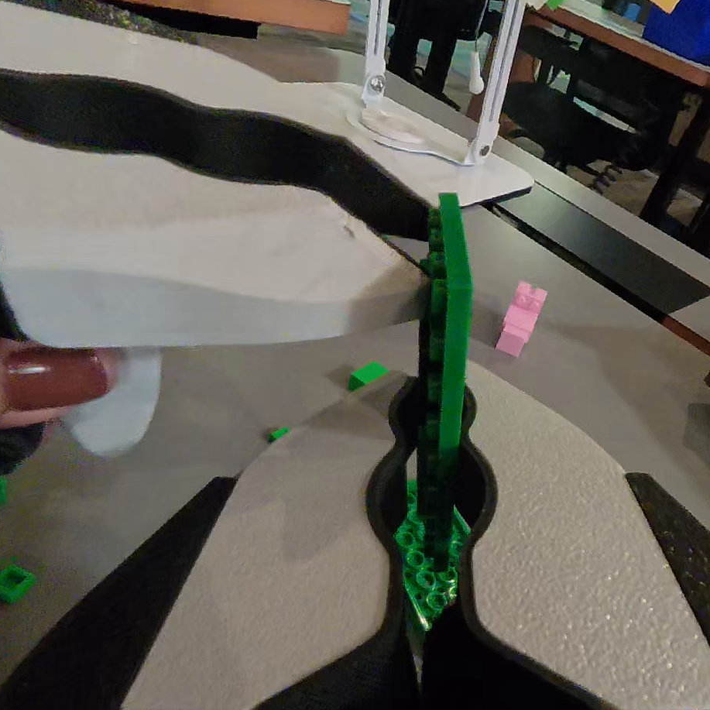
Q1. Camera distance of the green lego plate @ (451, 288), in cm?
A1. 8.5 centimetres

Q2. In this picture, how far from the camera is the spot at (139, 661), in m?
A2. 0.069 metres

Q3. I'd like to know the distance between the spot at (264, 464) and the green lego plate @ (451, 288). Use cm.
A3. 4.0 centimetres

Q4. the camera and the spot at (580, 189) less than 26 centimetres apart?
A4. No

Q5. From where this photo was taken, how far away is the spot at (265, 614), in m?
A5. 0.073 metres

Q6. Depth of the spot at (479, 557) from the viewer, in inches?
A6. 3.0 inches

